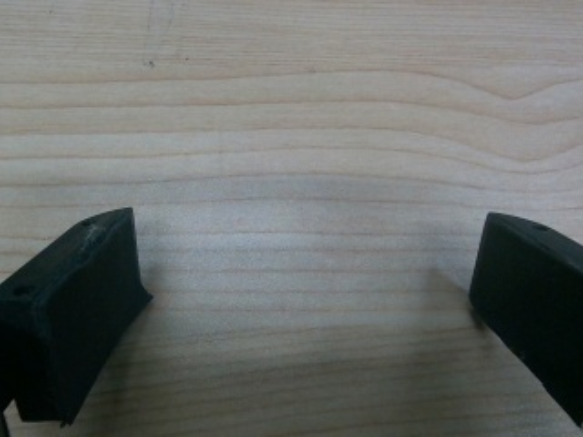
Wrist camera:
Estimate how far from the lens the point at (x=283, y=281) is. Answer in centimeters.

about 10.0 cm

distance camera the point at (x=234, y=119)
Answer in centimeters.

about 12.1 cm

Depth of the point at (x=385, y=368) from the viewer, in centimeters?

about 9.2 cm

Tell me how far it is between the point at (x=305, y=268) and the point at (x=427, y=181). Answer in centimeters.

about 4.5 cm

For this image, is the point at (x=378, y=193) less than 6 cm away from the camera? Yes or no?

no

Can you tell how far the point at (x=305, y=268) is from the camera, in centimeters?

about 10.2 cm

